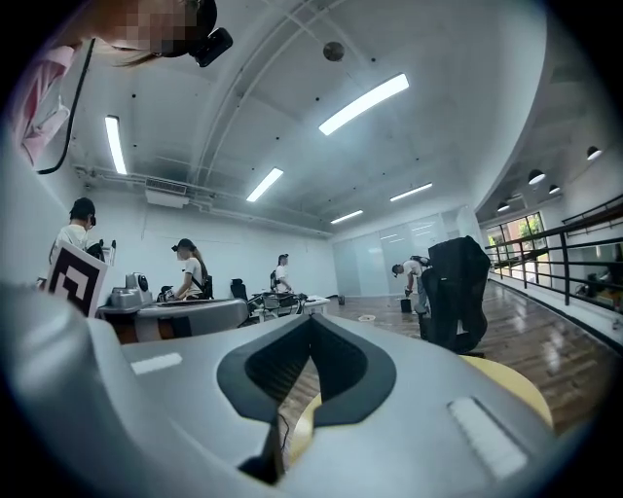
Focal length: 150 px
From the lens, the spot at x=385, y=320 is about 2.4 meters away.
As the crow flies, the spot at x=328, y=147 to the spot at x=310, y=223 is 3.1 meters.
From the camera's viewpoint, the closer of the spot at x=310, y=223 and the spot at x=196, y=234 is the spot at x=196, y=234.
